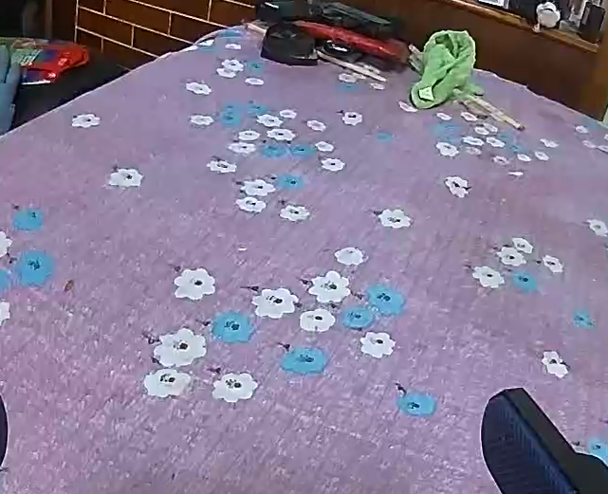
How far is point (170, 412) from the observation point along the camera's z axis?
0.242 m

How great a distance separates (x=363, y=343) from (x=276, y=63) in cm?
43.7

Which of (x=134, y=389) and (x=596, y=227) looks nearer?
(x=134, y=389)

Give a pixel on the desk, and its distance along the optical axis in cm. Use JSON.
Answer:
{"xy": [304, 232], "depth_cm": 37.9}

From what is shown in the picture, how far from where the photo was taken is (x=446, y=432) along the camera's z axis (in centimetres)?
26.7

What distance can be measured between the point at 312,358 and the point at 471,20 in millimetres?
784

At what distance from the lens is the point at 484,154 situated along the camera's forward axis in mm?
562

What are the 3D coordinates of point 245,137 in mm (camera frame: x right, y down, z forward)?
(-48, -90, 472)

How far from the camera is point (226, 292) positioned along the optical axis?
0.315 metres

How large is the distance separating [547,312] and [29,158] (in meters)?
0.372

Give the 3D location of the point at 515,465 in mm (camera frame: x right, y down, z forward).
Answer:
(39, 40, 97)

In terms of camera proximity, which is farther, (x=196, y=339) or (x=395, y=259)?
(x=395, y=259)

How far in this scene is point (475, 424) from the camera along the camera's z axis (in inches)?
10.77

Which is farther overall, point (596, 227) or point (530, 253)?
point (596, 227)

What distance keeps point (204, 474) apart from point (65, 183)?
22.7 centimetres

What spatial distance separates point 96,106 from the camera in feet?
1.519

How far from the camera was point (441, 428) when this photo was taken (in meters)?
0.268

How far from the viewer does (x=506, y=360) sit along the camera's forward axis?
317 millimetres

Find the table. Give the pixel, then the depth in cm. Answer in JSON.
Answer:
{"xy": [350, 232], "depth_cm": 39.0}
